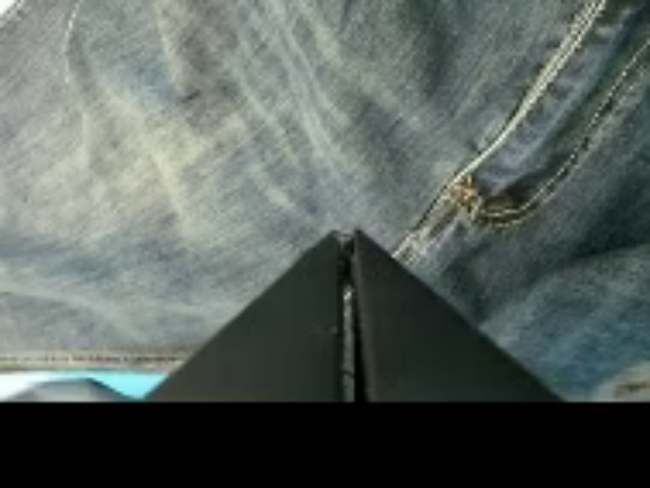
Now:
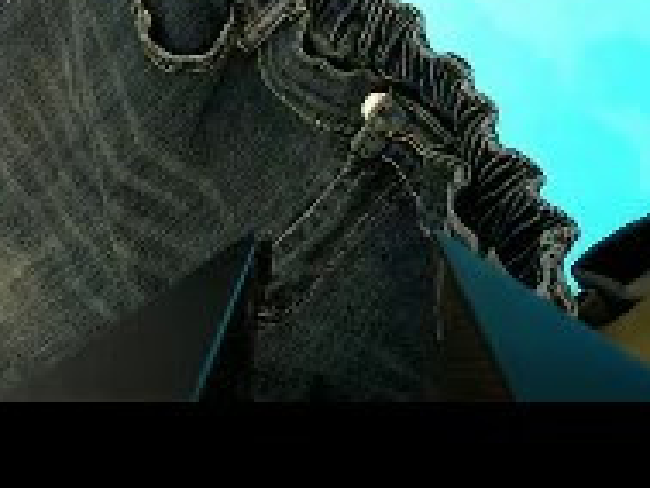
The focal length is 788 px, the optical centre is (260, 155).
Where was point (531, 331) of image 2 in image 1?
on the gripper
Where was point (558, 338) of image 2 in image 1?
on the gripper
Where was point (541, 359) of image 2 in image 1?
on the gripper
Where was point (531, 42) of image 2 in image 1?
out of view
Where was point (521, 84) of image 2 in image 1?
out of view
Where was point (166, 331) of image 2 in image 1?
on the gripper
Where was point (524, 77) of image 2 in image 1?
out of view
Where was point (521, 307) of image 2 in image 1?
on the gripper
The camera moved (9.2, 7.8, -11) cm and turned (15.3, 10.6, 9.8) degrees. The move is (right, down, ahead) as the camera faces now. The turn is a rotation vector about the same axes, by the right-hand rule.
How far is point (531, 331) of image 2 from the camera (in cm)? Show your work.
In image 1: it moves with the camera, so can't triangulate
Depth ≈ 11.7 cm
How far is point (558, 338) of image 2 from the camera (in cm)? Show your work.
In image 1: it moves with the camera, so can't triangulate
Depth ≈ 11.4 cm
